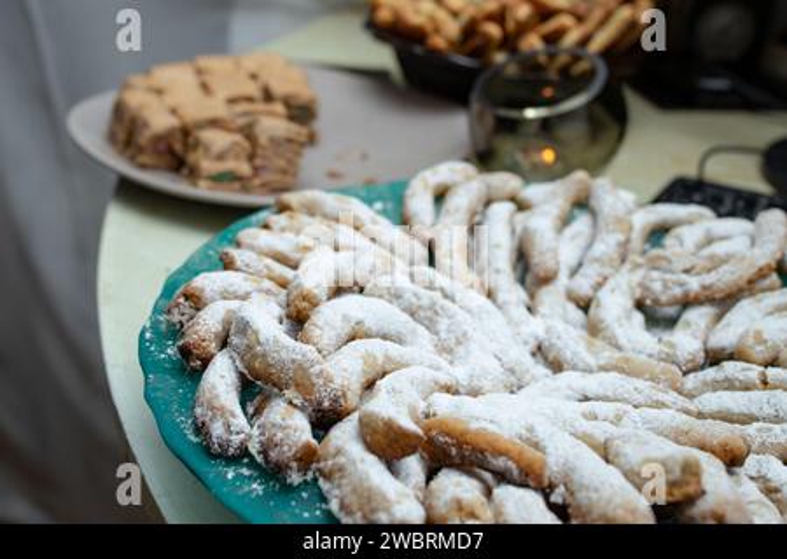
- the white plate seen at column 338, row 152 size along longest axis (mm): 239
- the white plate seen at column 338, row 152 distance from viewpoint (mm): 879
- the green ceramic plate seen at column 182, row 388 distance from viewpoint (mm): 602
